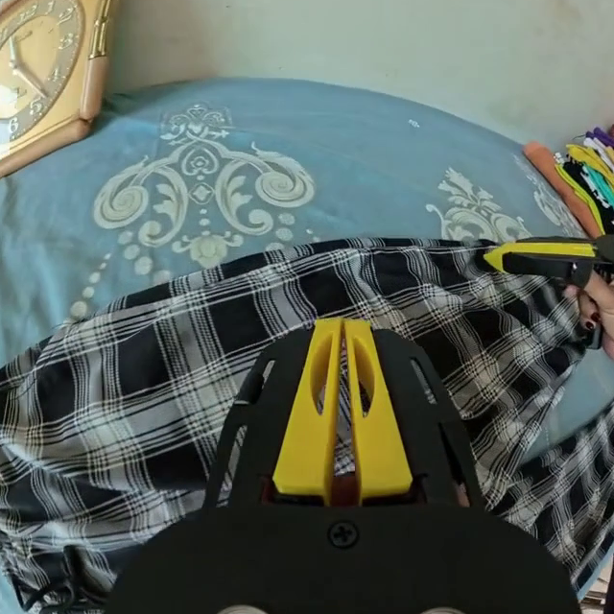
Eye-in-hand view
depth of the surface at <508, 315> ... 285 mm
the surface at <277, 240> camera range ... 276 mm
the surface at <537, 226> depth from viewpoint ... 424 mm
